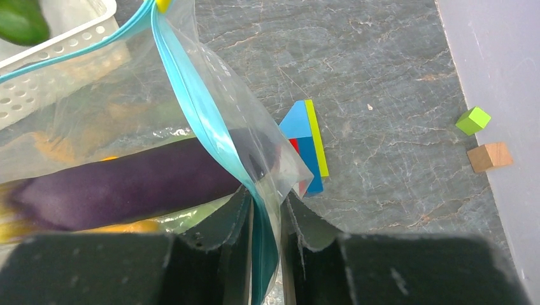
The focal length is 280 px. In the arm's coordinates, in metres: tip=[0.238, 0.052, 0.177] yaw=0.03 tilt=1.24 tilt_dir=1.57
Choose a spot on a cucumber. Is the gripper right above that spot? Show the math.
Cucumber: at (25, 31)
Where the gripper would land: (265, 184)
Error right in the image ≈ -0.261 m
Error up in the image ≈ 0.196 m
Image right, in the arm's axes = (cos(yaw), sin(yaw)) = (cos(0.03), sin(0.03)) = (1.000, 0.030)
Image up, in the arm's axes = (-sin(yaw), cos(yaw)) = (-0.030, 1.000)
Move = error right × image right + error up × image up = -0.261 × (1.000, 0.030) + 0.196 × (-0.030, 1.000) = (-0.267, 0.188) m
Goal = tip + move = (0.238, 0.052) + (-0.267, 0.188) = (-0.029, 0.240) m
Distance to move = √((-0.267)² + 0.188²) = 0.327 m
Lined up (within 0.02 m)? 0.327 ≥ 0.02, so no
